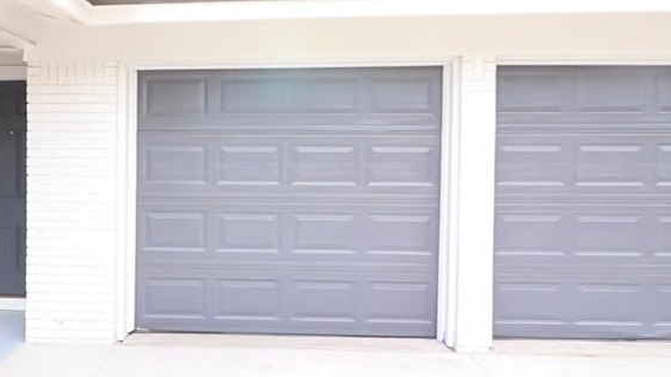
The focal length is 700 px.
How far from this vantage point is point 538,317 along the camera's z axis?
5121 millimetres

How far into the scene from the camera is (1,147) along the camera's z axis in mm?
6238

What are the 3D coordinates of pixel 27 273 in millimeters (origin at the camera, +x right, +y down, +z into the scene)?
(-2246, 624, 5269)

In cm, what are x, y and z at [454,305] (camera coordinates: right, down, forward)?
(85, 84, 498)

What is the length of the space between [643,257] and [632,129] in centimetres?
94

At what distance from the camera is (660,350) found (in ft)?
15.9

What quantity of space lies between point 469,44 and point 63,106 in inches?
116

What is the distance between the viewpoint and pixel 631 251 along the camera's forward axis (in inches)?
197

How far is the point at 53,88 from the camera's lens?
5173 mm

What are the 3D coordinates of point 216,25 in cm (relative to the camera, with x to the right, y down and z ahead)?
(-80, -111, 483)

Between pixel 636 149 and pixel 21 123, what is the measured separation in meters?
5.04

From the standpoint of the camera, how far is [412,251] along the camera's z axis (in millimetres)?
5182

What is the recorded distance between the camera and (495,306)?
16.8 feet

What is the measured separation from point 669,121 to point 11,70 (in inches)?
209

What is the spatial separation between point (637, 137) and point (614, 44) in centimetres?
70

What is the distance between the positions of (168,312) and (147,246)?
53 centimetres

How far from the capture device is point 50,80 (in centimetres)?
517

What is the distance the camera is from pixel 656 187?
4.96 meters
